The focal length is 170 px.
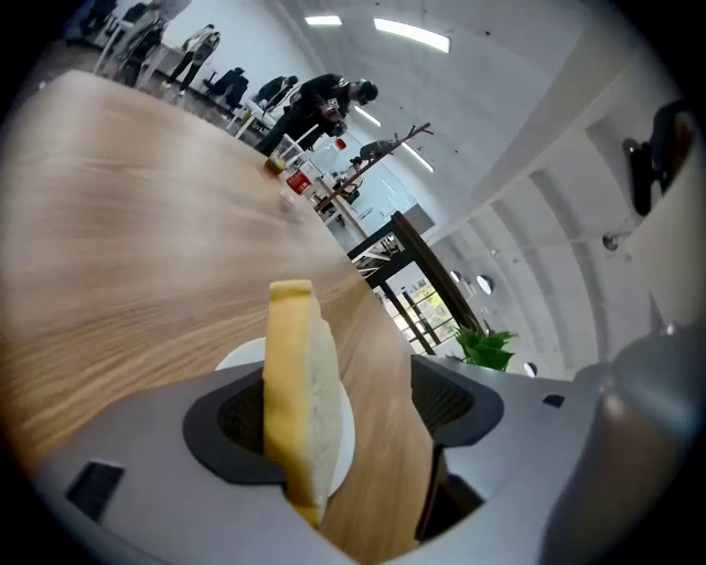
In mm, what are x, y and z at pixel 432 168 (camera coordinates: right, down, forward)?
(2011, -2746, 3439)

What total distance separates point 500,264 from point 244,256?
601.6 cm

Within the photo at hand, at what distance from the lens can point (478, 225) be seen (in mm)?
4040

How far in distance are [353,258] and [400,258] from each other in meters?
0.206

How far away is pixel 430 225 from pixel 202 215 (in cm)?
551.2

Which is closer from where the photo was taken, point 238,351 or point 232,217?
point 238,351

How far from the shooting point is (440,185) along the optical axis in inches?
180.01

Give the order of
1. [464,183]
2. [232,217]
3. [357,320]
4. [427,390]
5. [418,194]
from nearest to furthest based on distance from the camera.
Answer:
1. [427,390]
2. [232,217]
3. [357,320]
4. [464,183]
5. [418,194]

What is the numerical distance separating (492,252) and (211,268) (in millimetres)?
5896

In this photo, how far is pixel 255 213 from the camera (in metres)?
0.267

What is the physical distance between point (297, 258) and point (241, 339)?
191mm

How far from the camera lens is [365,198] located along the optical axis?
5.147 metres

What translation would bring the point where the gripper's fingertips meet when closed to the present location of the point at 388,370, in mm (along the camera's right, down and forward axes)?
(69, 136, 206)

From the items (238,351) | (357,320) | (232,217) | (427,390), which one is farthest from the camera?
(357,320)

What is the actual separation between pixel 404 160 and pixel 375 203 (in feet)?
6.155

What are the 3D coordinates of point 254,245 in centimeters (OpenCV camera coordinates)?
(-14.2, -4.9, 22.1)

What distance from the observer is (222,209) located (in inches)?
7.84

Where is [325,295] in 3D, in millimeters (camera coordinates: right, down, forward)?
(-48, 30, 305)

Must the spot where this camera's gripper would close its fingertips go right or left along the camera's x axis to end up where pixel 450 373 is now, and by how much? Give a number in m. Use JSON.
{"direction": "right", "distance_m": 0.032}

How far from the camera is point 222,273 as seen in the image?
152 millimetres

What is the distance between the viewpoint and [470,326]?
0.561m

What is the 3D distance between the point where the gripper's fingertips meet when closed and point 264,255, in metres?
0.201

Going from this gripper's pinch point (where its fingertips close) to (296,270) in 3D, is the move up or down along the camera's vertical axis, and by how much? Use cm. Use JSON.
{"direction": "up", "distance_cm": 6.7}

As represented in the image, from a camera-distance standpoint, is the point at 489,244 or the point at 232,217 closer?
the point at 232,217

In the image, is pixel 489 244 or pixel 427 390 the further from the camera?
pixel 489 244

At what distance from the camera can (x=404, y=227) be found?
2.084 feet

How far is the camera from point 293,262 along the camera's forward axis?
11.14 inches
